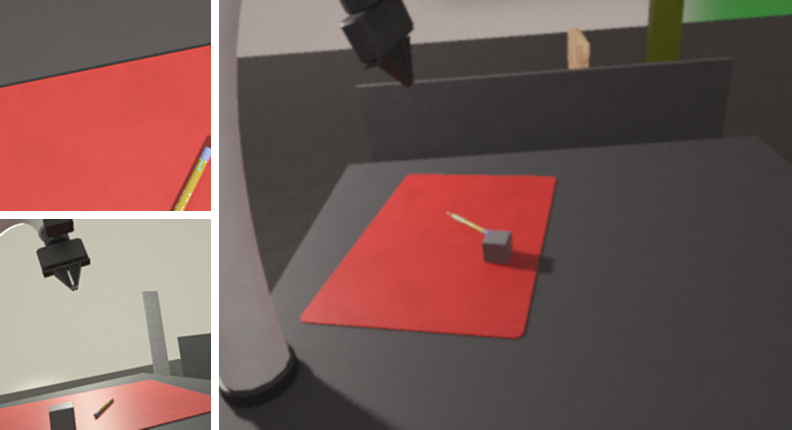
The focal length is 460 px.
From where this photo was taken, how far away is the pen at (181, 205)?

About 14.3 inches.

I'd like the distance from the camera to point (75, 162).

About 16.0 inches.

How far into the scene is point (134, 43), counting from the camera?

About 16.6 inches.

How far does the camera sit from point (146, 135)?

About 15.5 inches.

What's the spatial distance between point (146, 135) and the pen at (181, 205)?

About 2.7 inches.

